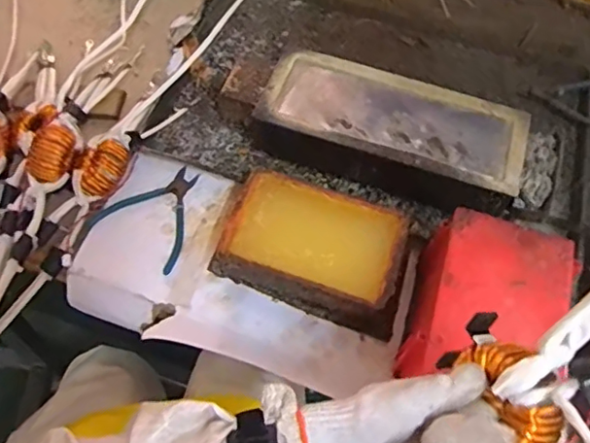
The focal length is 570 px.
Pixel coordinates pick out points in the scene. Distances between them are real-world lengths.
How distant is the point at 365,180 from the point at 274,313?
0.774ft

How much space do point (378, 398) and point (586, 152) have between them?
0.606m

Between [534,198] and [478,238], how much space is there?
12.6 cm

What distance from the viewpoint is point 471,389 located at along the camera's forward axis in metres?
0.382

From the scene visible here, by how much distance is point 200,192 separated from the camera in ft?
2.516

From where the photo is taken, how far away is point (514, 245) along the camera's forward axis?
0.620 meters

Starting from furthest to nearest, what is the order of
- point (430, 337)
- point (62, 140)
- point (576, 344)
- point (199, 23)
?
point (199, 23) → point (62, 140) → point (430, 337) → point (576, 344)

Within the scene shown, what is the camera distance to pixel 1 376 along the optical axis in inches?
46.95

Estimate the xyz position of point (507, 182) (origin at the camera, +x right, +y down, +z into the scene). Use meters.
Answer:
(0.260, -0.048, 0.696)

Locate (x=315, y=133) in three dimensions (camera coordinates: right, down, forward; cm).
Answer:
(2.6, -11.2, 72.8)

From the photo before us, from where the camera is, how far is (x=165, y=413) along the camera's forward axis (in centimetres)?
40.5

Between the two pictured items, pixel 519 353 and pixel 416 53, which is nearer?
pixel 519 353

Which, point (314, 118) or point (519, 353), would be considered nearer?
point (519, 353)

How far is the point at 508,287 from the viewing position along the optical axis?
23.47 inches

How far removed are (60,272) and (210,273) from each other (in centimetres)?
18.8

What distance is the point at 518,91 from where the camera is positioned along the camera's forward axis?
898 millimetres

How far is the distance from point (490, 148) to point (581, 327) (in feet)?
1.335

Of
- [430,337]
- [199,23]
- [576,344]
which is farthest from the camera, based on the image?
[199,23]

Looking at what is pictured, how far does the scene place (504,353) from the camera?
381 millimetres

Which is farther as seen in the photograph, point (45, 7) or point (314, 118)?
point (45, 7)

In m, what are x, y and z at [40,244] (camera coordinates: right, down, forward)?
(-0.320, 0.029, 0.720)

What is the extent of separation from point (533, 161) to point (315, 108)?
28.4cm

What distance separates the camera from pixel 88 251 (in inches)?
28.19
